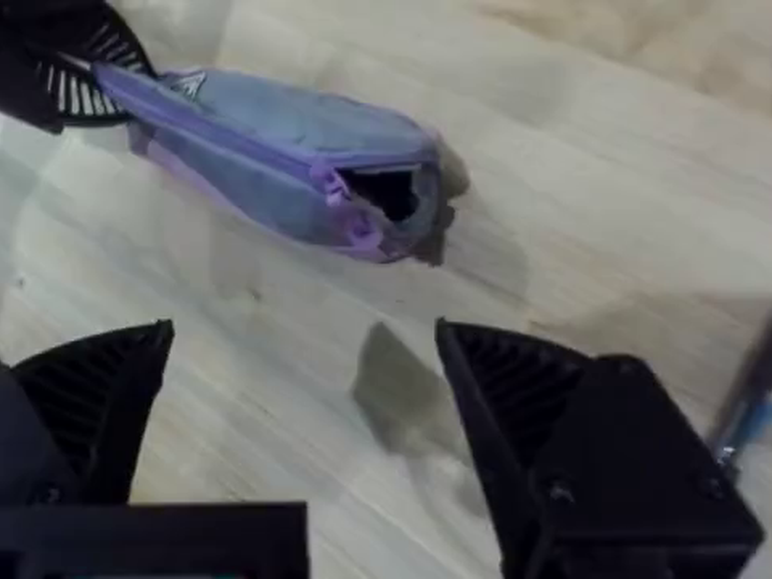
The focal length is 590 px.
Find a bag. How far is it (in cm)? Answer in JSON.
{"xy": [319, 161], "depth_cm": 27.7}
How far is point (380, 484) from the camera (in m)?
0.35
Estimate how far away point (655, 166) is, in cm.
29.6
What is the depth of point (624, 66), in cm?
30.3
